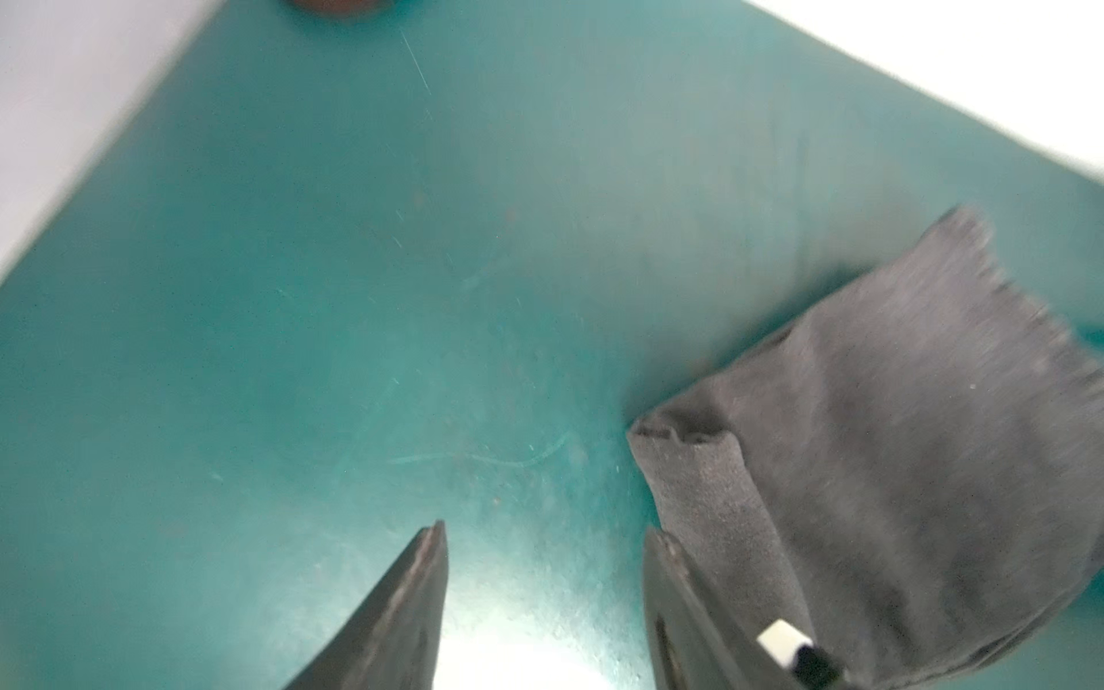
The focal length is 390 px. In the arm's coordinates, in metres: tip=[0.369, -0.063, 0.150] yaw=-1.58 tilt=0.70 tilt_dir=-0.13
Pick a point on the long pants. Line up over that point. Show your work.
Long pants: at (897, 447)
Where the gripper would land: (525, 483)
Offset right in the picture ≈ 0.243 m
Offset up in the picture ≈ 0.018 m
Picture right, in the arm's axes = (cos(yaw), sin(yaw)) = (cos(-1.58), sin(-1.58)) = (-0.009, -1.000)
Picture up, in the arm's axes = (-sin(yaw), cos(yaw)) = (1.000, -0.009)
Move = offset right × picture right + offset up × picture up = 0.243 × (-0.009, -1.000) + 0.018 × (1.000, -0.009) = (0.016, -0.243) m
Goal = tip + move = (0.369, -0.063) + (0.016, -0.243) = (0.385, -0.306) m
Length of the move = √(0.016² + (-0.243)²) = 0.244 m
Lined up before the move (within 0.02 m)? 0.244 ≥ 0.02, so no
